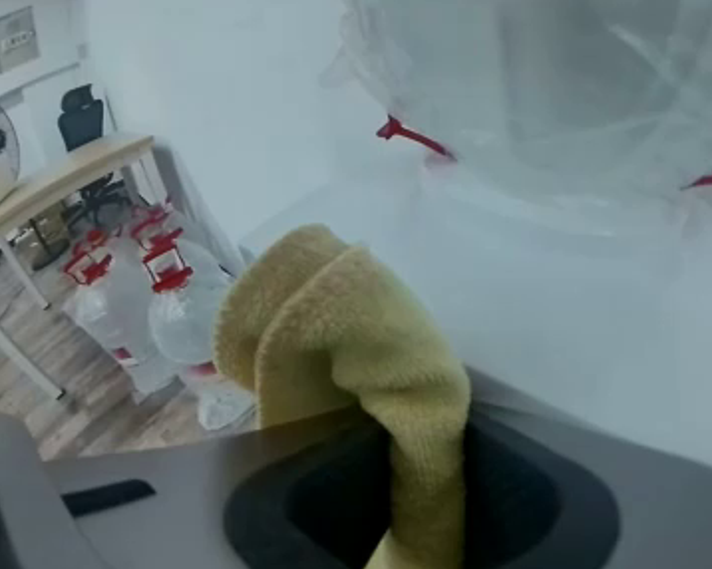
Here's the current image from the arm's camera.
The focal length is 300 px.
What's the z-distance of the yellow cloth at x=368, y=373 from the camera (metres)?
0.088 metres
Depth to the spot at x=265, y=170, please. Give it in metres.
0.668 metres
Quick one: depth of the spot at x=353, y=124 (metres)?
0.427 metres
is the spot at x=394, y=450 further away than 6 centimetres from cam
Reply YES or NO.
YES
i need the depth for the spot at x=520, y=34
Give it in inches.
2.8 inches
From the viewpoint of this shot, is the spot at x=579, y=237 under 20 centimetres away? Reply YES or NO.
YES
